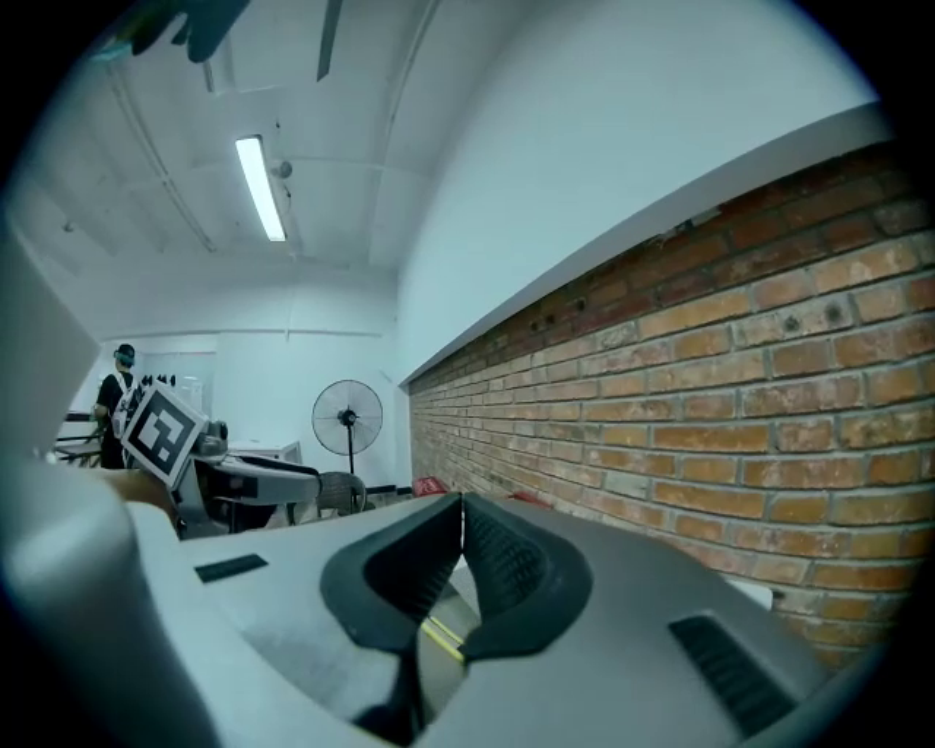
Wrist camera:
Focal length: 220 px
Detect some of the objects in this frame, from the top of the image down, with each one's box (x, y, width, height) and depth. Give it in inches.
1. black pedestal fan: [313, 380, 70, 93], 81.3 in
2. gray chair: [316, 472, 51, 45], 49.6 in
3. red object: [413, 476, 36, 22], 58.0 in

